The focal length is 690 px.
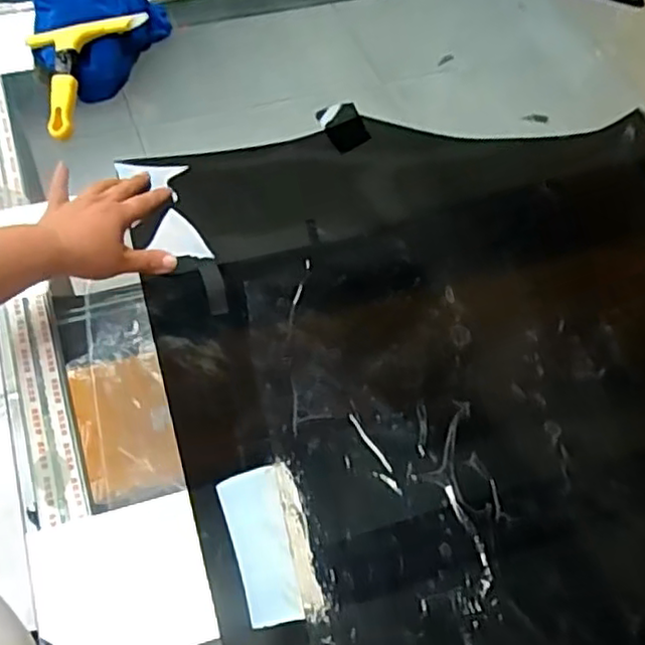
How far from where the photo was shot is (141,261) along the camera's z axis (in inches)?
23.02

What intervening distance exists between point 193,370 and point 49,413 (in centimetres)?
42.3

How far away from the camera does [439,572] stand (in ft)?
1.611

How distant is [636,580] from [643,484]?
97 mm

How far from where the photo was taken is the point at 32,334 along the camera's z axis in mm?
557

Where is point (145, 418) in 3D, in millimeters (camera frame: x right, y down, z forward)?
(-244, 132, 914)

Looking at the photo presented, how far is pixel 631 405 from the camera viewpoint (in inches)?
41.17

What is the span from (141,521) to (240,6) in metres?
0.675

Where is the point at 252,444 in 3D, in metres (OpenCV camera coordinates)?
(-0.094, 0.162, 0.895)

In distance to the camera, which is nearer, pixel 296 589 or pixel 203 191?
pixel 296 589

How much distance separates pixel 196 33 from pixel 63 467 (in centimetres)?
61.9

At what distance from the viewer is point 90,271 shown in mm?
547

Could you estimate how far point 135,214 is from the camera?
0.602 meters

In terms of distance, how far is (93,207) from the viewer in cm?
58.4

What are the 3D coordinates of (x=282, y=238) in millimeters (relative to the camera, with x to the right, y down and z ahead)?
(-67, -131, 1100)

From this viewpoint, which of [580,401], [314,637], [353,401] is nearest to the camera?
[314,637]

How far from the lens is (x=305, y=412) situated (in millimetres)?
547

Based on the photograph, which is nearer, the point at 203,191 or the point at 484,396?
the point at 203,191

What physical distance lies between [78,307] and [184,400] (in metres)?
0.246

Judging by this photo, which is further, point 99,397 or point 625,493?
point 99,397

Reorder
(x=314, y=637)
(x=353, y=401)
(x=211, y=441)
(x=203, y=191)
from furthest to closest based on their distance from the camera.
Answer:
(x=211, y=441), (x=203, y=191), (x=353, y=401), (x=314, y=637)

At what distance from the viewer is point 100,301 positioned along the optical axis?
3.347 feet

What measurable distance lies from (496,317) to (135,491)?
0.620 meters
